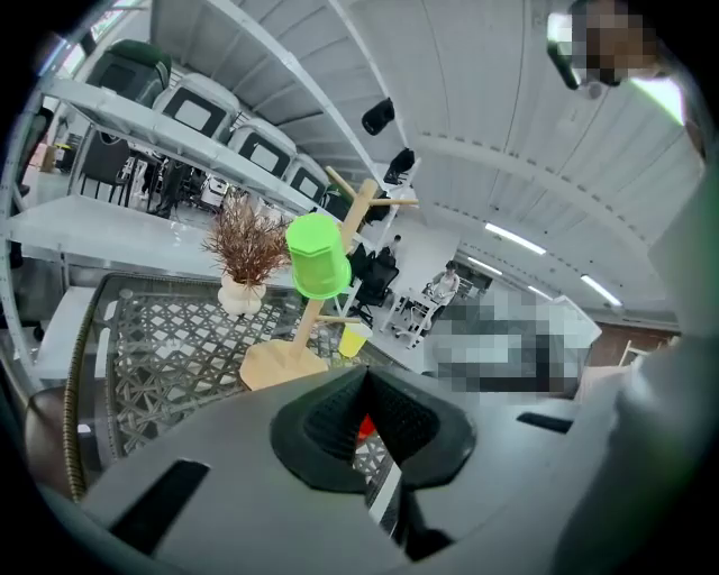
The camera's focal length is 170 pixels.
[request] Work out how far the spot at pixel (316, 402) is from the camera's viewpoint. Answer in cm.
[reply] 6.3cm
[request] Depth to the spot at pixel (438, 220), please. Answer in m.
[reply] 4.099m
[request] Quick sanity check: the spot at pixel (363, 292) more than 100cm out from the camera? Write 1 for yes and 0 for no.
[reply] 1
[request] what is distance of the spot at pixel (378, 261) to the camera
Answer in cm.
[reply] 262.9cm
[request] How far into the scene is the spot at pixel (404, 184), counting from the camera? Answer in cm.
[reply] 138.4cm
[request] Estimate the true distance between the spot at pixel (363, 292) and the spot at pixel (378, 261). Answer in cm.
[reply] 58.5cm
